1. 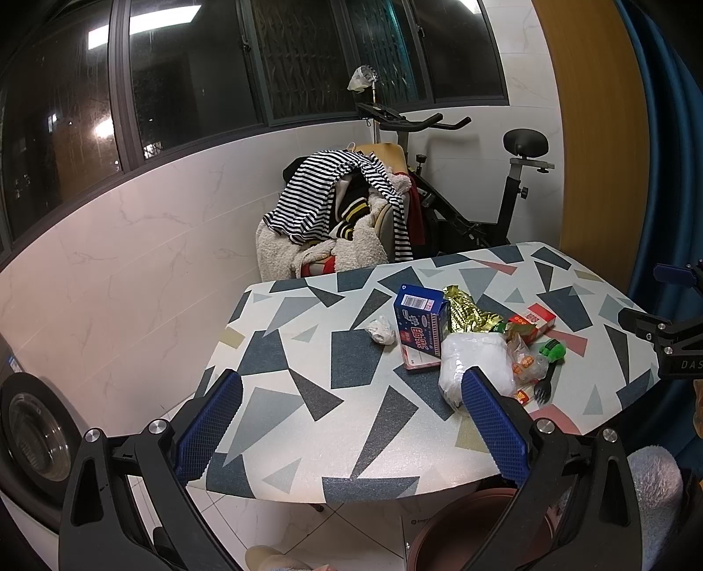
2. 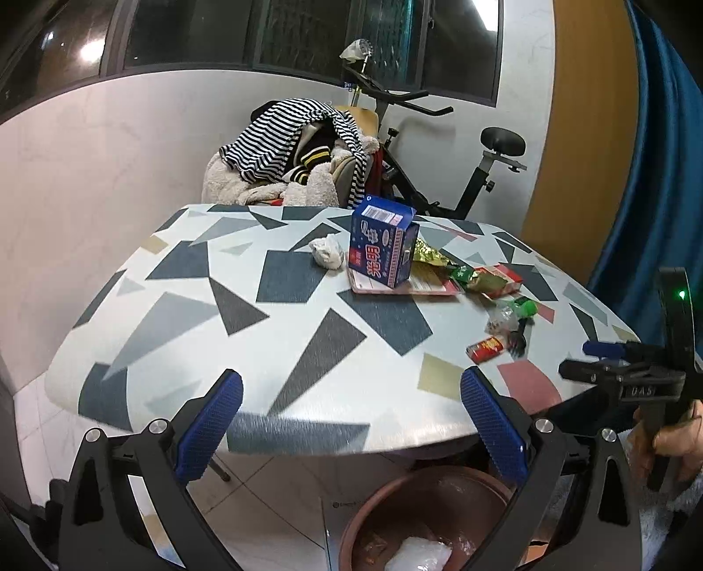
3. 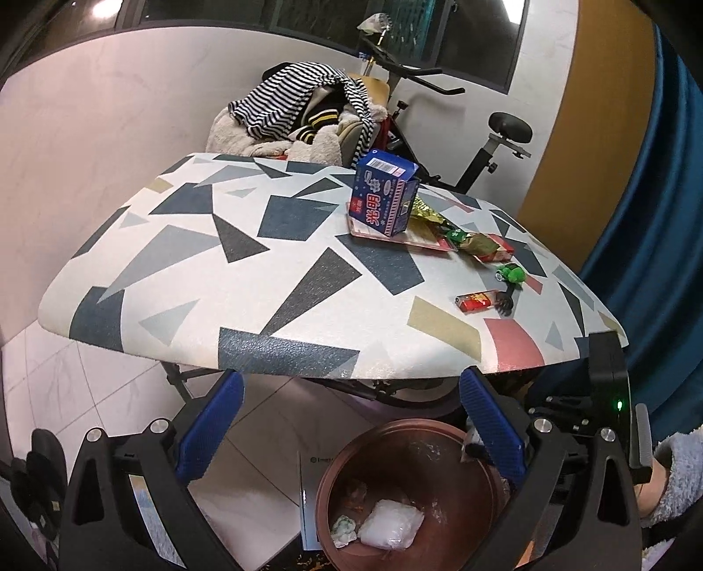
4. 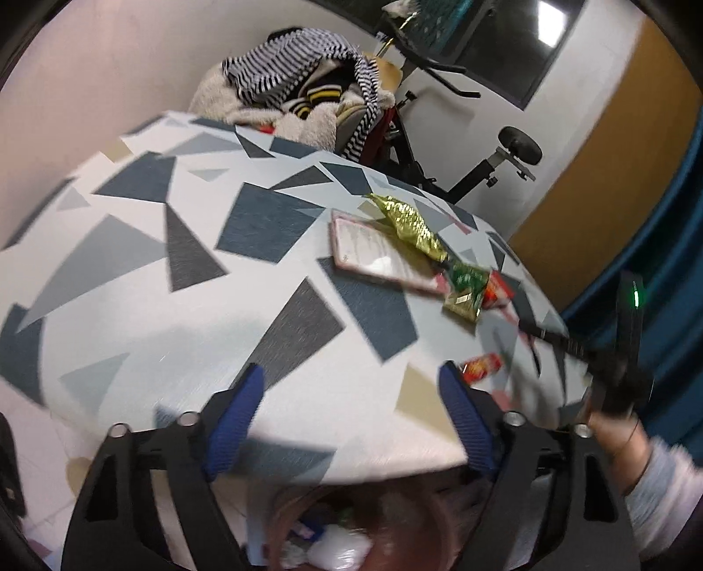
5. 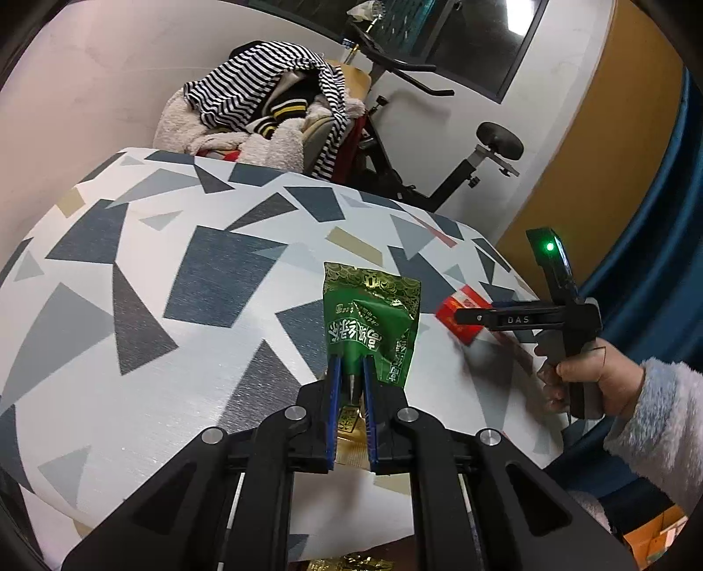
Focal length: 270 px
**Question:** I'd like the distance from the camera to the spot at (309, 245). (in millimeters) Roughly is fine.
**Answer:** 341 mm

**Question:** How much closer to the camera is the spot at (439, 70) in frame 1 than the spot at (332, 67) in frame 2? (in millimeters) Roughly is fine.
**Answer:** 286 mm

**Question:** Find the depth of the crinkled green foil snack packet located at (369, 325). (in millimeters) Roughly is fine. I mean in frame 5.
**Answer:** 126 mm

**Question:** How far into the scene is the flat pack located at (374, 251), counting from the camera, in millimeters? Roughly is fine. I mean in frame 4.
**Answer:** 312 mm

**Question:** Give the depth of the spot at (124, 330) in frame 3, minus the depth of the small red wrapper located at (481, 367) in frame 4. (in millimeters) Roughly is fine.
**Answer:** -75 mm

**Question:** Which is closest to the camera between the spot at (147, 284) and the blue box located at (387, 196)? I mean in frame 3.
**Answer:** the spot at (147, 284)

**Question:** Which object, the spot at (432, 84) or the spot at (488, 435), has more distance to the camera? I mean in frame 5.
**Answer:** the spot at (432, 84)

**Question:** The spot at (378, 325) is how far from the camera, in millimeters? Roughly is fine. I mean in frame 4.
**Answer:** 253 mm

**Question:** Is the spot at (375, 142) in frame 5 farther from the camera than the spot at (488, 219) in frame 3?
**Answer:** yes

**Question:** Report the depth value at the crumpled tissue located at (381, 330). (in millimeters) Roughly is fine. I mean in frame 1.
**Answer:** 457 mm

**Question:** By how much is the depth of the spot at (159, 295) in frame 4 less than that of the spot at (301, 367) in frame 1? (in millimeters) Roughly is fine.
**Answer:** 291 mm

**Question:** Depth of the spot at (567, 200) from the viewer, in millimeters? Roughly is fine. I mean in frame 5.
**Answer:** 528 mm

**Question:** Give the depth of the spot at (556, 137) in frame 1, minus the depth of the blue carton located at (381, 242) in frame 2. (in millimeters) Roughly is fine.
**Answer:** 502 mm

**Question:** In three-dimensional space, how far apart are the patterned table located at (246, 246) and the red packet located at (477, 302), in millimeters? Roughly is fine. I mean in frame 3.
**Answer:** 284 mm

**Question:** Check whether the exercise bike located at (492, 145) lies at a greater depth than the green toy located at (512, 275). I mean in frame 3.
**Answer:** yes

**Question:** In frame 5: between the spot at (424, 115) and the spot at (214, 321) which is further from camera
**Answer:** the spot at (424, 115)

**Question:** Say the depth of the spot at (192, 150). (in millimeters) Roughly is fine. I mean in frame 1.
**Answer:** 895 mm

